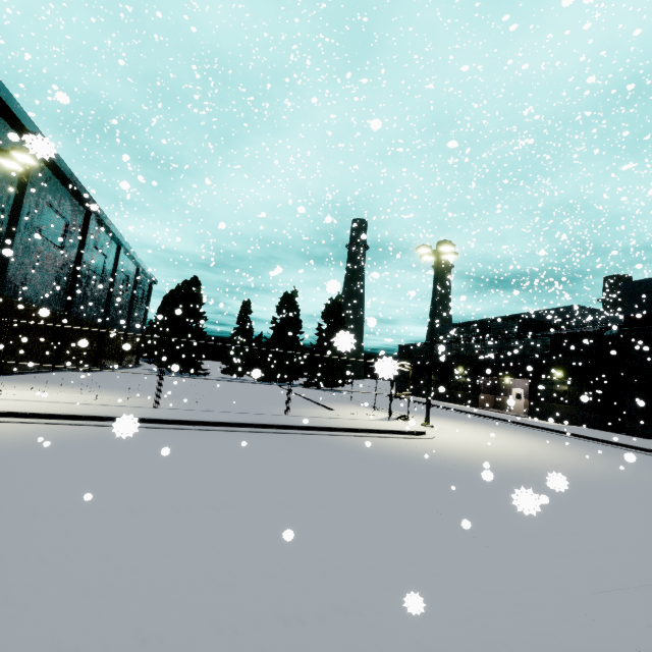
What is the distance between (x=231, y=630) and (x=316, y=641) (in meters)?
0.81

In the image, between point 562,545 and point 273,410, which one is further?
point 273,410

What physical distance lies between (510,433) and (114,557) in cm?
2046

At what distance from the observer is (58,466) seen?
6.80m

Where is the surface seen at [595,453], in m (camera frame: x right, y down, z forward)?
(12.41, 5.89, 15.02)

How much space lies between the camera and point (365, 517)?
5.86m

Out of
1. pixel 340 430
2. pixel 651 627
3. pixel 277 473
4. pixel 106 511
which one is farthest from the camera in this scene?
pixel 340 430

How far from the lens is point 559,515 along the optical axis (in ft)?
22.6

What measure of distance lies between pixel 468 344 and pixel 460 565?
37.2m

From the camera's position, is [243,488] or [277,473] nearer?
[243,488]

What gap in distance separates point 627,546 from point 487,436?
38.6 feet

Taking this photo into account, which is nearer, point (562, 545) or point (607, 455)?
point (562, 545)

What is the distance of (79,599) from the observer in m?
3.27

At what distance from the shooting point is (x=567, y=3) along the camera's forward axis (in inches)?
185

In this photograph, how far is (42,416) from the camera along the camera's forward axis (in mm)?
10500

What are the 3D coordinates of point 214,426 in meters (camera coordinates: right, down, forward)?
(-4.12, 3.71, 12.05)

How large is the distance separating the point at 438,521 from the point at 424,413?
20921 millimetres

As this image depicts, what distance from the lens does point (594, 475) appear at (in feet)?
35.6

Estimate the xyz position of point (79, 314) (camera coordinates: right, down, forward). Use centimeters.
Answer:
(-2488, -118, 3297)

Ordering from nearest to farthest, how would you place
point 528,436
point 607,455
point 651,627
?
point 651,627, point 607,455, point 528,436

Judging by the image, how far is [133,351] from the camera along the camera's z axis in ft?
182

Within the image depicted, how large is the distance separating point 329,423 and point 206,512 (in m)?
9.27

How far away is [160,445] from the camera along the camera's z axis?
29.8 feet
